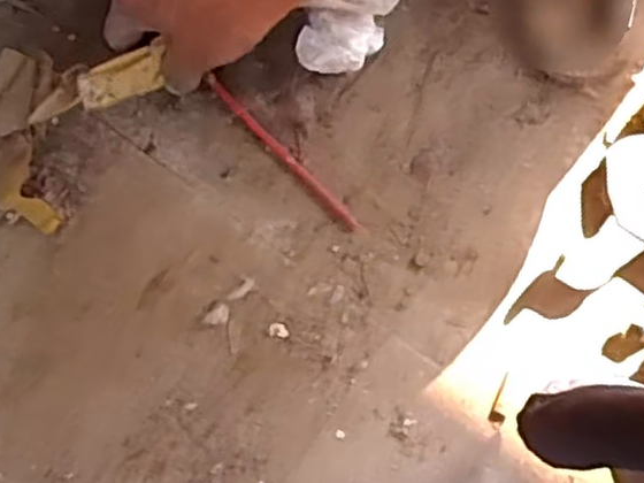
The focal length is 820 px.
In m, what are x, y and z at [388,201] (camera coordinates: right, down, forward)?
(0.040, -0.024, 0.497)

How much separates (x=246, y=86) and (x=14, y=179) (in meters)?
0.150

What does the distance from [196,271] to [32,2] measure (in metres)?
0.202

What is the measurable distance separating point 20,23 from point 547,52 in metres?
0.332

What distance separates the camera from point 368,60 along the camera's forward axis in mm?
510

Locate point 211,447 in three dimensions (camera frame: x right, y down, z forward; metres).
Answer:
(-0.063, 0.118, 0.472)

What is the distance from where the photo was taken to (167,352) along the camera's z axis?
0.484 m

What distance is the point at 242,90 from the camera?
0.511m

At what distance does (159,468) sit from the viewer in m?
0.469

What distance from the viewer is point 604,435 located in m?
0.330

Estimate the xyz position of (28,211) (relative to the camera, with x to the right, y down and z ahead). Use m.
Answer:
(-0.173, -0.018, 0.491)

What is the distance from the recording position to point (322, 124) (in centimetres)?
50.6

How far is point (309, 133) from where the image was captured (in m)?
0.505

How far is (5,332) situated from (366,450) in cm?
22.1

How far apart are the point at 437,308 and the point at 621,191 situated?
0.420ft

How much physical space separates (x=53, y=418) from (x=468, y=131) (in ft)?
0.981

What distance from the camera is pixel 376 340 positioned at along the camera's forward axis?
48.1 cm

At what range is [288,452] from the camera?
469 millimetres
